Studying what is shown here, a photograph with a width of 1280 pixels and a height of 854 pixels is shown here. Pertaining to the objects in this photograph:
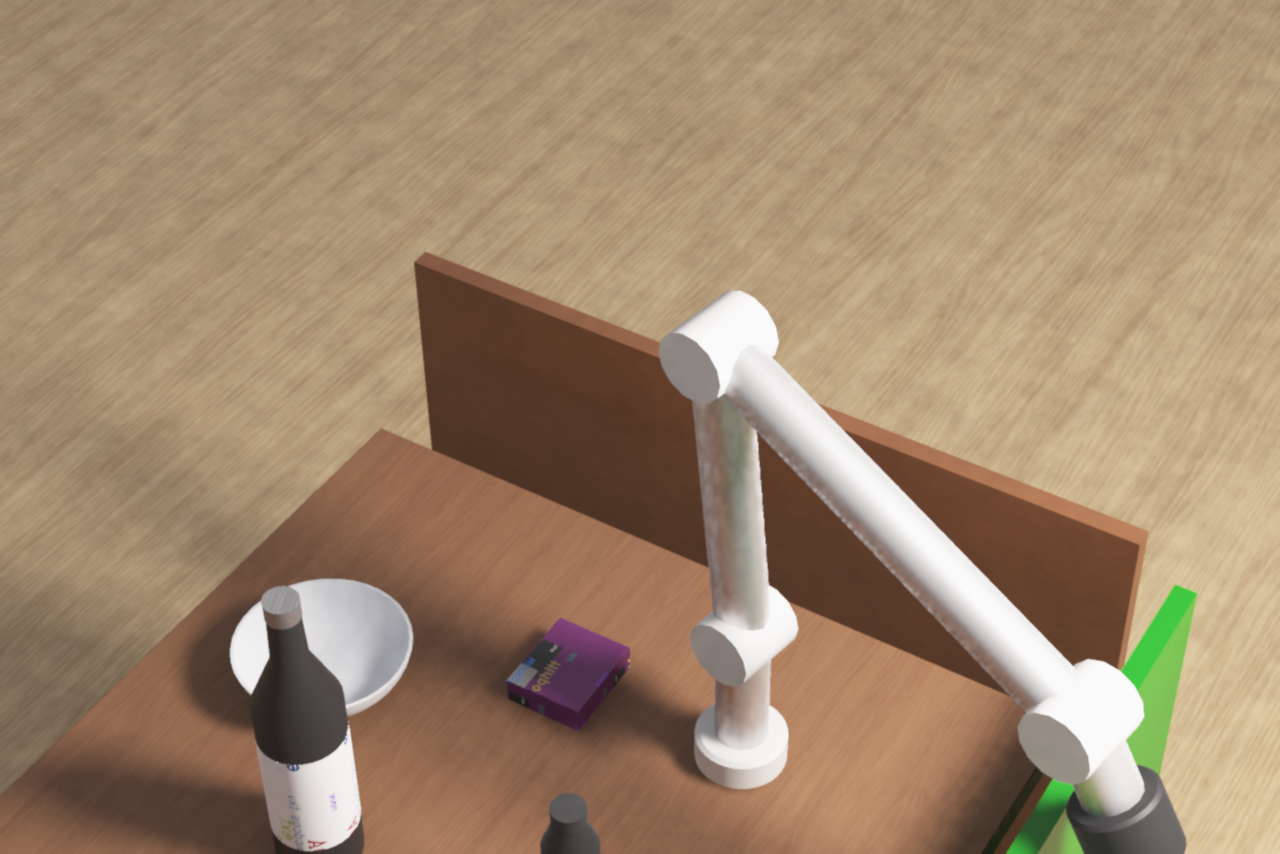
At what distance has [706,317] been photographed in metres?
1.797

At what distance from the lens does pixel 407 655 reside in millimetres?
2133

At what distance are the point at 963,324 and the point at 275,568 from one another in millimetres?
1513

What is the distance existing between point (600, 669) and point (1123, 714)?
59.1 cm

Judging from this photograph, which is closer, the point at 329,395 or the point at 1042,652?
the point at 1042,652

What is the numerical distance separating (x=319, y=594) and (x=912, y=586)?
2.237 ft

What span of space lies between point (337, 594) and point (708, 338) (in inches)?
23.01

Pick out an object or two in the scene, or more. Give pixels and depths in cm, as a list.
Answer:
- bottle (303, 740): 189.1 cm

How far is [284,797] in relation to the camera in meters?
1.942

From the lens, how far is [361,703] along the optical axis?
209.5 centimetres

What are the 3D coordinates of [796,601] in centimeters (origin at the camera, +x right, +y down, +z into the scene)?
(15.7, 17.5, 238.7)

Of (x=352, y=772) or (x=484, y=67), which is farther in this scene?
(x=484, y=67)

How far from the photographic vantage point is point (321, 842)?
6.490 ft

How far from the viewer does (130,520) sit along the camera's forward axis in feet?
10.603

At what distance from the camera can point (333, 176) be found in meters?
3.815

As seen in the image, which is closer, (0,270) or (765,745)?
(765,745)

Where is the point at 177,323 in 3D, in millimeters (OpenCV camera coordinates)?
(-687, -154, 3544)

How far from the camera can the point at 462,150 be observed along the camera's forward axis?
3.863 meters
